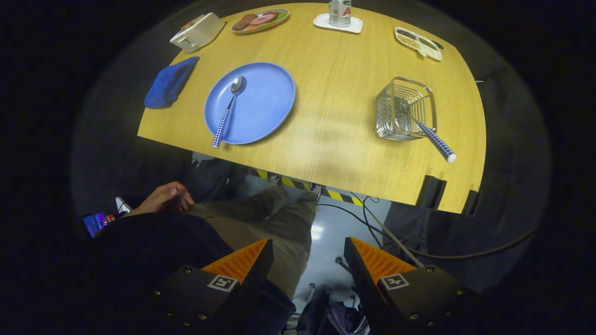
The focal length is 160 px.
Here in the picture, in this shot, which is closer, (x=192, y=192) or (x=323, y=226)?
(x=192, y=192)

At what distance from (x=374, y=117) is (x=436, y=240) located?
4.534ft

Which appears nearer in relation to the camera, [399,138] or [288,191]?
[399,138]

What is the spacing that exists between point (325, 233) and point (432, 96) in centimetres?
111.5

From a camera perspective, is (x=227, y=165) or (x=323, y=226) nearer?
(x=227, y=165)

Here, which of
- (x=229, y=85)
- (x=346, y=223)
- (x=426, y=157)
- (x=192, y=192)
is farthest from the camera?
(x=346, y=223)

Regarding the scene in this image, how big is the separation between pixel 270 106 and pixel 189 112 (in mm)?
248

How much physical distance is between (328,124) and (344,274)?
1378 millimetres

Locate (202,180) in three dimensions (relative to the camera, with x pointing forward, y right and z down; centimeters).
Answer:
(70.4, -46.5, 6.5)

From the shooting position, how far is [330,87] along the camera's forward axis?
29.4 cm

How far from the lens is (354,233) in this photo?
1.037 metres

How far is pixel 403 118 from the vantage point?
26.1 cm

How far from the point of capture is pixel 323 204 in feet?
3.463

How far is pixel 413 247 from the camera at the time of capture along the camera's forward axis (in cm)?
100.9

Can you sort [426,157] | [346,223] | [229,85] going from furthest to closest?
[346,223] → [229,85] → [426,157]

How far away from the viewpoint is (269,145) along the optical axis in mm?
316

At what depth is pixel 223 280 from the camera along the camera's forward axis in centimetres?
6.2

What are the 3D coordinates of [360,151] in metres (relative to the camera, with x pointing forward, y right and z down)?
(0.290, 0.115, -0.036)

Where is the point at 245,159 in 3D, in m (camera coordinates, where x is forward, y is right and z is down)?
(0.325, -0.108, -0.020)

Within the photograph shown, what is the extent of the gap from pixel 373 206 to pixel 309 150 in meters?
0.970

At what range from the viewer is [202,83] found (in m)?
0.343

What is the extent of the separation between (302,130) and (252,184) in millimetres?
827

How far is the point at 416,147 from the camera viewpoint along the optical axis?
0.269 metres
